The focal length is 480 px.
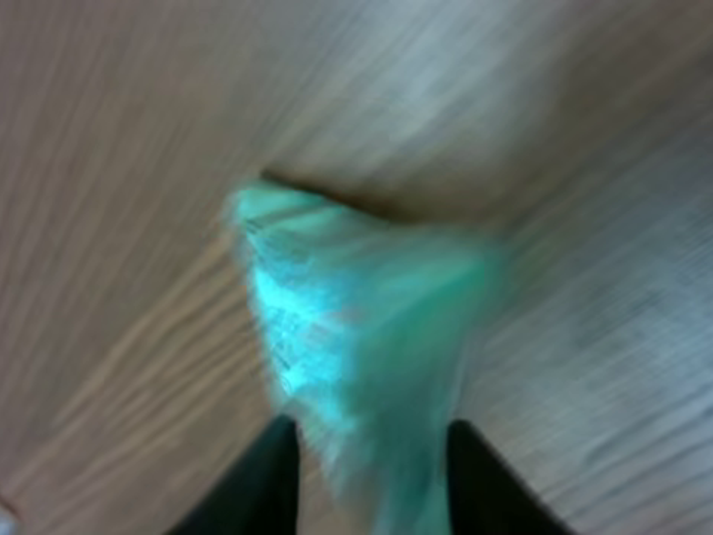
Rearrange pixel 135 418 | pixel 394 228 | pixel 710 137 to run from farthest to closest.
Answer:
1. pixel 135 418
2. pixel 394 228
3. pixel 710 137

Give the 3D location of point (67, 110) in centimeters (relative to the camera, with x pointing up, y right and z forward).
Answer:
(5.9, -10.9, 18.7)

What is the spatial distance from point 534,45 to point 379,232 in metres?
0.073

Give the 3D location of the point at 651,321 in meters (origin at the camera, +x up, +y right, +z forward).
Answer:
(-0.018, 0.098, 0.154)

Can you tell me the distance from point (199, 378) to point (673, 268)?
196mm

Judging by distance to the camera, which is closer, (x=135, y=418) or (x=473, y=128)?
(x=473, y=128)

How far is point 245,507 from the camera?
0.206 feet

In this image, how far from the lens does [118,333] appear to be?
0.750ft

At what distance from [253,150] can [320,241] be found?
0.138 feet

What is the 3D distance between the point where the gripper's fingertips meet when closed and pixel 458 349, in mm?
89

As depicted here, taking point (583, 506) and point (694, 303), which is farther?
point (583, 506)

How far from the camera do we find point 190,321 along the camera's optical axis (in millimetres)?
212

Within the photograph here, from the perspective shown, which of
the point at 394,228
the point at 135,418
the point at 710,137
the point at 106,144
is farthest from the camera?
the point at 135,418

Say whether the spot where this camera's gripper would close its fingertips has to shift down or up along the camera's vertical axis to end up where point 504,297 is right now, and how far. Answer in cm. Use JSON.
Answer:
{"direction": "up", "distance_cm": 2.4}

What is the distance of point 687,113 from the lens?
12.8cm

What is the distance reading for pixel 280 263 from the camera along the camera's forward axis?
164 mm

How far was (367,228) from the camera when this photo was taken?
0.165m

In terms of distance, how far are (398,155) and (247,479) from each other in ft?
0.373

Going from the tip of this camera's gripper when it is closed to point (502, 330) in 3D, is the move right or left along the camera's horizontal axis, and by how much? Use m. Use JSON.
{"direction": "right", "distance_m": 0.047}

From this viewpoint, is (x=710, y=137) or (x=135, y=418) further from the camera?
(x=135, y=418)

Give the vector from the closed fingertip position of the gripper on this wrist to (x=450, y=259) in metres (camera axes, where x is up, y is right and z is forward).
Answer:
(0.037, 0.026, 0.067)

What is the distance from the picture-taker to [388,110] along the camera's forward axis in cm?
15.2

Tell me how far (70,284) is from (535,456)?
0.705 feet

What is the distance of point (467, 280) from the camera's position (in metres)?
0.162

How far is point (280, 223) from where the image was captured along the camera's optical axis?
6.78 inches

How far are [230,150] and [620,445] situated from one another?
0.181 metres

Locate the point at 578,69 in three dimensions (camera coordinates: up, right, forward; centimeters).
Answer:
(5.6, 6.3, 13.2)
